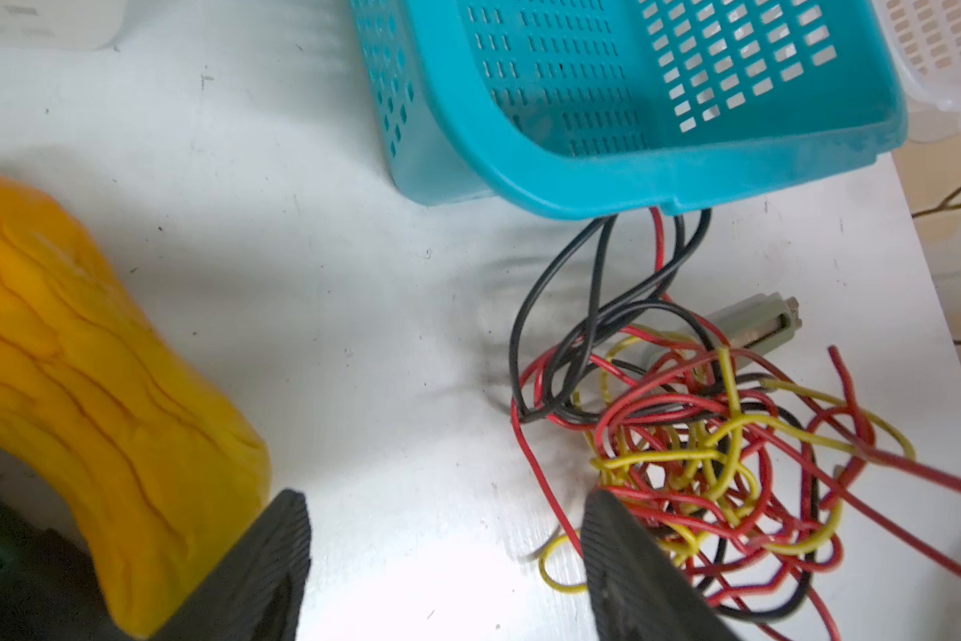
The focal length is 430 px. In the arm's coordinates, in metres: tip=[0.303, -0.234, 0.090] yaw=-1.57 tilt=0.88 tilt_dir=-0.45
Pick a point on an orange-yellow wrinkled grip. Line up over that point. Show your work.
Orange-yellow wrinkled grip: at (50, 365)
Spot straight below the gripper: (344, 475)
Offset right in the image ≈ -0.082 m
Offset up in the image ≈ 0.030 m
Image right, in the arm's axes = (cos(yaw), sin(yaw)) = (cos(-1.57), sin(-1.57)) = (0.001, -1.000)
Image up, in the arm's axes = (-sin(yaw), cos(yaw)) = (1.000, 0.001)
Move = offset right · image right + offset up · image up = -0.082 · (0.001, -1.000) + 0.030 · (1.000, 0.001) = (0.030, 0.082) m
Goal = tip + move = (0.303, -0.234) + (0.030, 0.082) = (0.333, -0.152) m
Distance to move = √(0.030² + 0.082²) = 0.087 m
Lined up before the move (within 0.02 m)? 0.087 ≥ 0.02, so no
